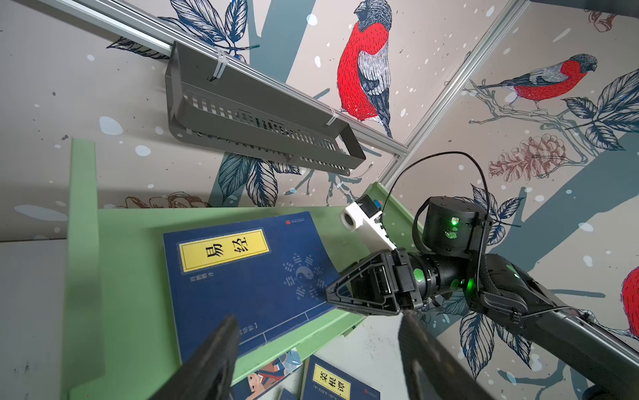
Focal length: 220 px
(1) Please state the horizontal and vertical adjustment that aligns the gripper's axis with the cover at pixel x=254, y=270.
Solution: 0.070 m to the left / 0.096 m down
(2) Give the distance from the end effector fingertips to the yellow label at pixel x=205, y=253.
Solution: 0.185 m
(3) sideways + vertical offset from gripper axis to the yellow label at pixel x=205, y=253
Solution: 0.117 m to the left / 0.069 m down
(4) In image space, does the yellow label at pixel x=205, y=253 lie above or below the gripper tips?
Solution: above
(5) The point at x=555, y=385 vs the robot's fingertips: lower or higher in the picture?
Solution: lower
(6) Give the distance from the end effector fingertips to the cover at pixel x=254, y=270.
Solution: 0.176 m
